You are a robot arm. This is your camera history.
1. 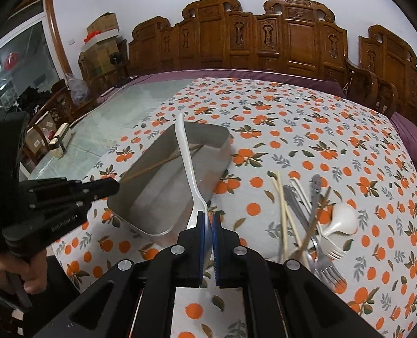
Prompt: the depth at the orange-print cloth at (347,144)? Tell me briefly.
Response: Maybe 0.287 metres.

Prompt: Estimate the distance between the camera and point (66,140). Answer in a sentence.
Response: It's 0.505 metres away.

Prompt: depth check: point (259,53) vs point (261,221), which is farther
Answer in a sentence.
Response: I'd go with point (259,53).

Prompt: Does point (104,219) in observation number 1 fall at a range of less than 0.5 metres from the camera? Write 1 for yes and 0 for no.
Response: 1

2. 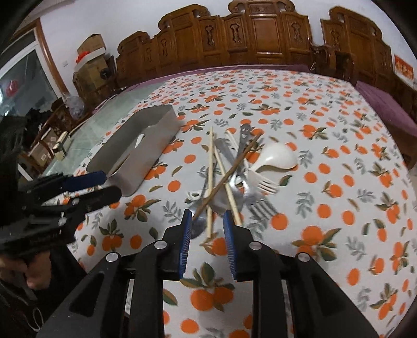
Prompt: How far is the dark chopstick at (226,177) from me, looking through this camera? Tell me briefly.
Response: Roughly 0.208 metres.

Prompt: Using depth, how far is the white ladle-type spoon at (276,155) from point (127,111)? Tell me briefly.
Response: Somewhere around 0.596 metres.

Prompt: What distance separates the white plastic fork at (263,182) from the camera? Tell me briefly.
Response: Looks like 0.195 metres.

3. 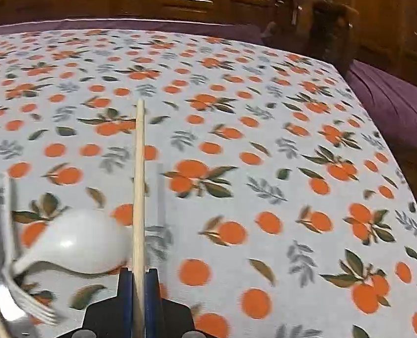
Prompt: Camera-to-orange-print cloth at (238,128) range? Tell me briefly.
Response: Around 0.328 metres.

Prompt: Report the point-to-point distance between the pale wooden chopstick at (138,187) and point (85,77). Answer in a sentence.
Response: It's about 0.309 metres.

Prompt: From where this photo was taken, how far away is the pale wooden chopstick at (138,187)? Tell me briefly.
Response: Depth: 0.145 metres.

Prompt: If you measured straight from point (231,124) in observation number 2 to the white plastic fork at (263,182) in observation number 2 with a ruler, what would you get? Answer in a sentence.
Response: It's about 0.159 metres.

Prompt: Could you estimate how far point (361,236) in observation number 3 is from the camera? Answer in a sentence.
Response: Its depth is about 0.238 metres.

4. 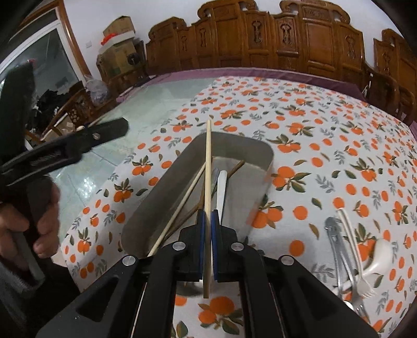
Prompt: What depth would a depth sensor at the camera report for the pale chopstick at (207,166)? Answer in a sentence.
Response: It's about 0.150 metres away.

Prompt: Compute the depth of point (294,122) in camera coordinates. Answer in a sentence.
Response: I'd estimate 0.298 metres.

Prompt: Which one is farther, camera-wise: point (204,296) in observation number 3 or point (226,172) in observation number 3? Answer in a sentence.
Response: Point (226,172) in observation number 3 is deeper.

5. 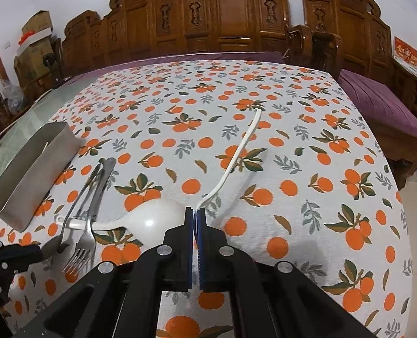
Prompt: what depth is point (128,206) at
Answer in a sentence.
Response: Point (128,206) sits about 0.193 metres away.

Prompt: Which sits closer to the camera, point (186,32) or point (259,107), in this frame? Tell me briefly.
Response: Point (259,107).

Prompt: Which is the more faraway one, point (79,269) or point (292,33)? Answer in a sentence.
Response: That would be point (292,33).

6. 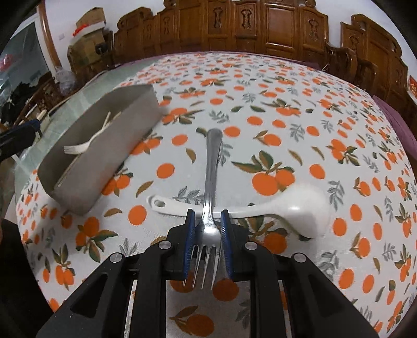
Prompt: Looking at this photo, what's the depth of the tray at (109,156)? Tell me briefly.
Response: 0.163 metres.

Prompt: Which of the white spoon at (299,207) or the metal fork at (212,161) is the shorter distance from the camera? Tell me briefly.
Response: The white spoon, by the look of it.

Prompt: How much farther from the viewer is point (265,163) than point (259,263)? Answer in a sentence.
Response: That's about 0.100 metres.

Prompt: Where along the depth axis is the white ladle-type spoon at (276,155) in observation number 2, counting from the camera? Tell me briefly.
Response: Depth: 0.205 metres.

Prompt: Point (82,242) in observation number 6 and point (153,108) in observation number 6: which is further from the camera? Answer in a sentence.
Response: Point (153,108) in observation number 6 lies farther out.

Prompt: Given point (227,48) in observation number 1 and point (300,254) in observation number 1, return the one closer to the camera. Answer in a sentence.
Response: Point (300,254) in observation number 1 is nearer.

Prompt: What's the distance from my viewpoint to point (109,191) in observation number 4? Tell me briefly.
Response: Depth: 0.293 metres.

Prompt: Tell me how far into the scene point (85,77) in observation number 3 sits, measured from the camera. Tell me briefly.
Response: Maybe 0.386 metres.

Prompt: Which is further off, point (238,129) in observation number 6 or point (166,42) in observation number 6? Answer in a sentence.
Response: The farther one is point (166,42) in observation number 6.

